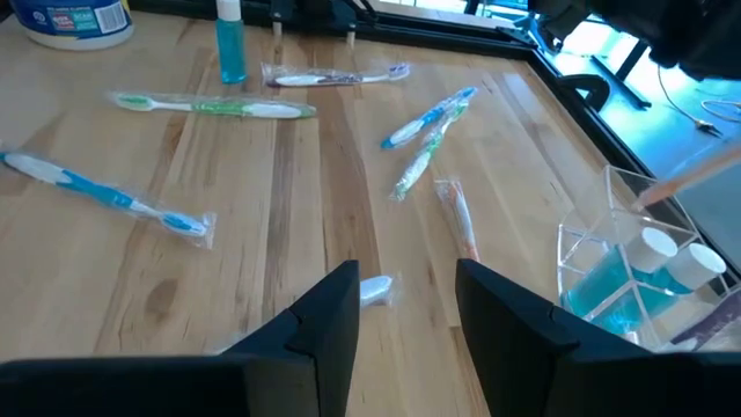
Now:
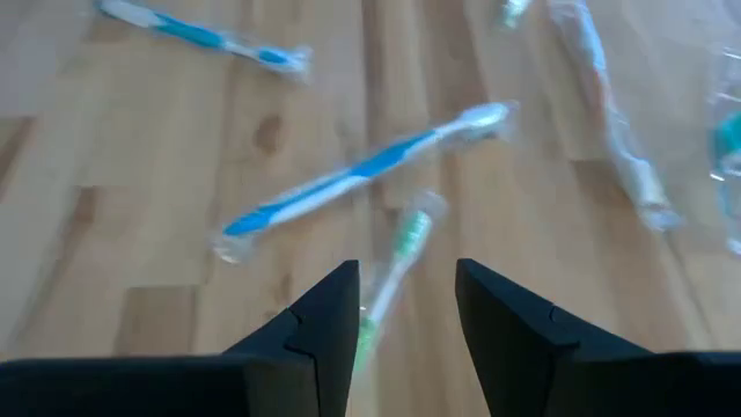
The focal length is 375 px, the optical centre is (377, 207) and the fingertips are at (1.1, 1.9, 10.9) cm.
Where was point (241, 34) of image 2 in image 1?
[150, 195]
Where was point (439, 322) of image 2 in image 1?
out of view
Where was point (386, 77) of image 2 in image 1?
[287, 241]
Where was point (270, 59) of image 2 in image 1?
[175, 224]
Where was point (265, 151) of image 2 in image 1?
[157, 317]
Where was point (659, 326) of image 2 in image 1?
out of view
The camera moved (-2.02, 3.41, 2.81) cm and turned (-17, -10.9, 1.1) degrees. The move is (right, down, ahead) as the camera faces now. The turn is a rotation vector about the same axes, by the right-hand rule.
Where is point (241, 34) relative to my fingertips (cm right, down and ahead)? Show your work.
In image 1: (150, 195)
Lens distortion: small
Corrected for the turn = (150, 195) rotated by (17, 10.9, -1.1) degrees = (229, 89)
Parallax in y = 89 - 34 = 55 px
Pixels from centre = 89 - 207 = -118 px
Depth = (focal length × move down - pixels from centre × move ahead) / parallax = (375 × 3.41 - (-118) × 2.81) / 55 = (1278.75 - (-331.58)) / 55 = 1610.33 / 55 = 29.3 cm
Right of the camera ≈ -10.8 cm
Down from the camera ≈ -13.7 cm
Offset = (right, down, depth) - fingertips = (-10.8, -13.7, 29.3) - (1.1, 1.9, 10.9) = (-11.9, -15.6, 18.4) cm
Would closing now pinch that exact spot? no
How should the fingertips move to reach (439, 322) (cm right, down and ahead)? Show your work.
In image 1: out of view, so can't triangulate
Depth ≈ 19.4 cm
Right of the camera = (x - centre x) × depth / focal length = (439 - 377) × 19.4 / 375 = 3.2 cm
Down from the camera = (y - centre y) × depth / focal length = (322 - 207) × 19.4 / 375 = 5.9 cm
Offset = (right, down, depth) - fingertips = (3.2, 5.9, 19.4) - (1.1, 1.9, 10.9) = (2.1, 4.0, 8.5) cm
Would closing now pinch that exact spot? no
